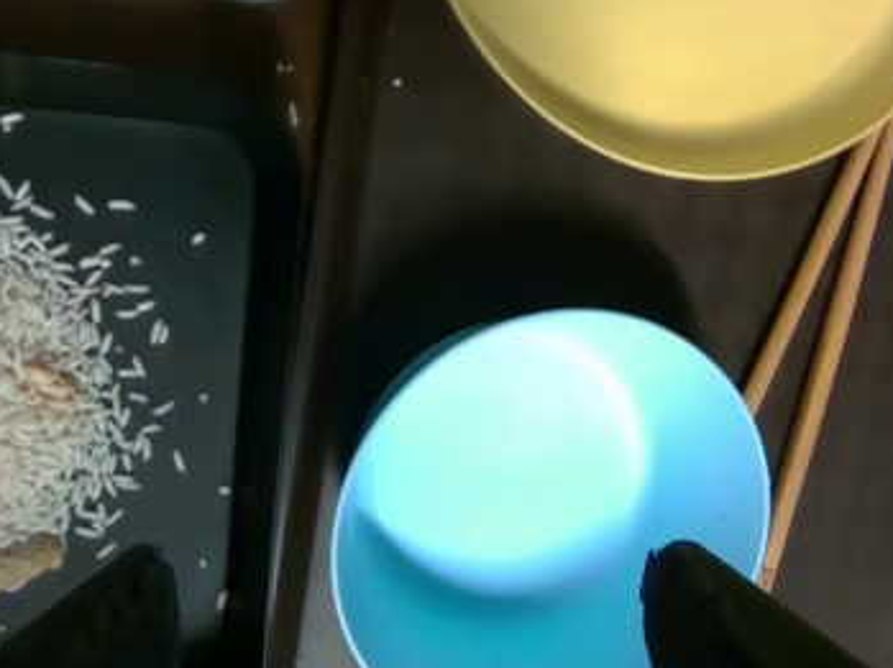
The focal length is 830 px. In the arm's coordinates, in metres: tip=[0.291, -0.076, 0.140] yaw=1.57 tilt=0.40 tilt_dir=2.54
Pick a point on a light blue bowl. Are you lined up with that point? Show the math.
Light blue bowl: pixel (553, 510)
Where the gripper would land: (282, 348)
Gap right in the image ≈ 0.084 m
Gap up in the image ≈ -0.056 m
Image right, in the arm's axes = (cos(yaw), sin(yaw)) = (cos(1.57), sin(1.57)) = (0.001, 1.000)
Image up, in the arm's axes = (-sin(yaw), cos(yaw)) = (-1.000, 0.001)
Move = gap right × image right + gap up × image up = 0.084 × (0.001, 1.000) + (-0.056) × (-1.000, 0.001) = (0.056, 0.084) m
New position = tip + move = (0.291, -0.076) + (0.056, 0.084) = (0.347, 0.008) m
Length of the move = √(0.056² + 0.084²) = 0.101 m
Lined up (within 0.02 m)? 0.101 ≥ 0.02, so no
